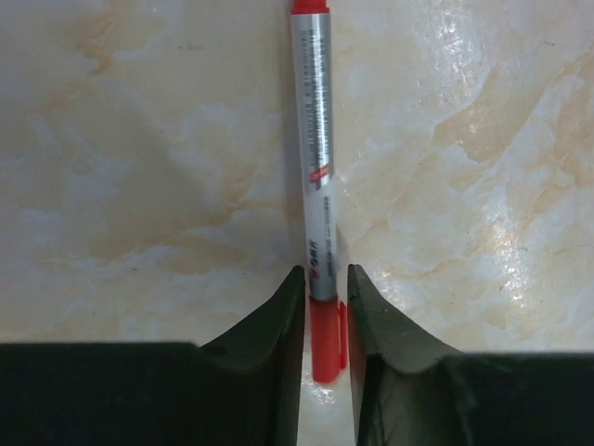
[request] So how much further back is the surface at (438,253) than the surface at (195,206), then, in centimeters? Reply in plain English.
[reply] by 2.6 cm
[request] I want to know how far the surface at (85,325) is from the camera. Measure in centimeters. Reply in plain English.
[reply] 15.2 cm or so.
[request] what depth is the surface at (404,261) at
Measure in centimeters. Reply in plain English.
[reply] Its depth is about 16.2 cm.
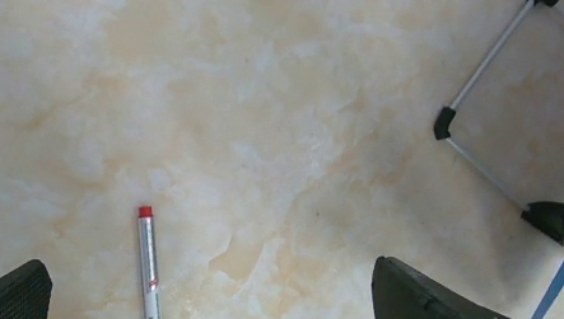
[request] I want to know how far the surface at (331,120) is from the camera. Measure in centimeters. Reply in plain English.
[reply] 42.4 cm or so.
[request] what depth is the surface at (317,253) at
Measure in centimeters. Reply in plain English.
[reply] Its depth is about 41.0 cm.
